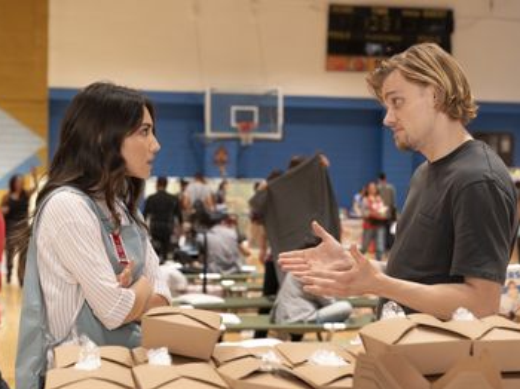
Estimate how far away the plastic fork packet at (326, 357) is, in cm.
171.0
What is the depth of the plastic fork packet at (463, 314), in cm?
180.5
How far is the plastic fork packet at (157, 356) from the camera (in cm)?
166.7
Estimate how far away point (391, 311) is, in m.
1.999
